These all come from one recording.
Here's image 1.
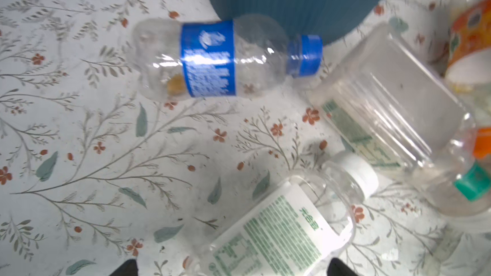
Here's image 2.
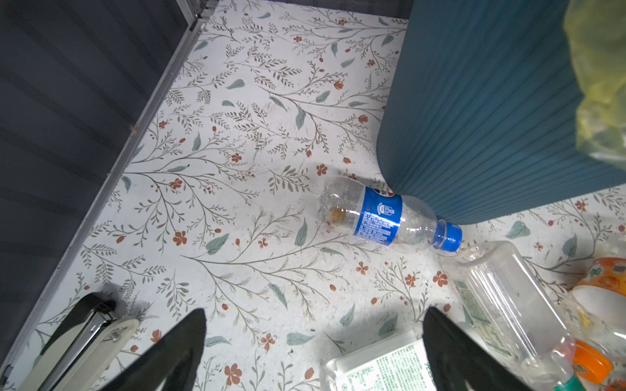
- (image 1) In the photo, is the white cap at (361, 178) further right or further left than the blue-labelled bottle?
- Right
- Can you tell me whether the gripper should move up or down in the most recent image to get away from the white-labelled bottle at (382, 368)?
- Up
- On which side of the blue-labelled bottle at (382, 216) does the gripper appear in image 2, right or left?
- Left
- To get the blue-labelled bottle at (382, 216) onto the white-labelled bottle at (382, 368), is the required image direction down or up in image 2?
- Down
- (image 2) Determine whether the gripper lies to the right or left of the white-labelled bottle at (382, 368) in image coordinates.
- Left
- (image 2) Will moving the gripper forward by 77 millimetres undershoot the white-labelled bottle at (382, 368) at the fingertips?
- No
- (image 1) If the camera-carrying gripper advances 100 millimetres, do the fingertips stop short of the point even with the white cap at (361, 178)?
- No
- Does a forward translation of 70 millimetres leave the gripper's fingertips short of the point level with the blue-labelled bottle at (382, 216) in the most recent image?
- Yes
